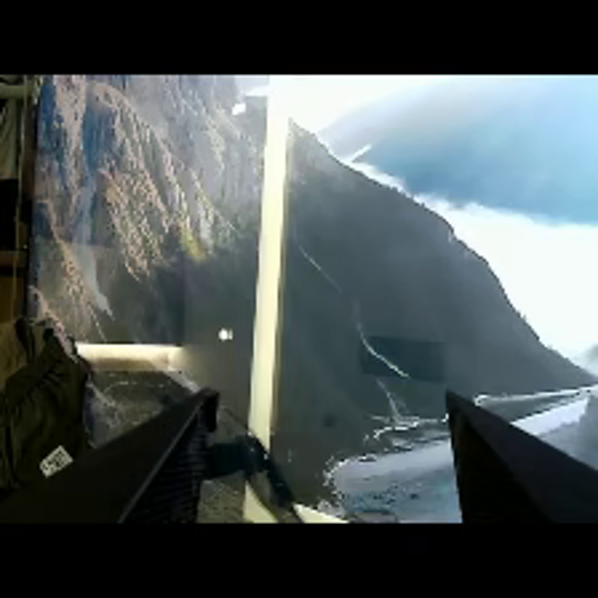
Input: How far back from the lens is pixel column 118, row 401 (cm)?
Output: Pixel column 118, row 401 sits about 81.5 cm away.
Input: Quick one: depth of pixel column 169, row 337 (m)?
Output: Looks like 0.745 m.
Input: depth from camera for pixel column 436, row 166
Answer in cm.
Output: Approximately 50.7 cm.
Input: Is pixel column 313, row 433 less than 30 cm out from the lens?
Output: No.
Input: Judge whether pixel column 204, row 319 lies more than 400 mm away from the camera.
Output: Yes.
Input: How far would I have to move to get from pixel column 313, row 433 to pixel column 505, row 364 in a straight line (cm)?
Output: About 19.6 cm, straight-line.
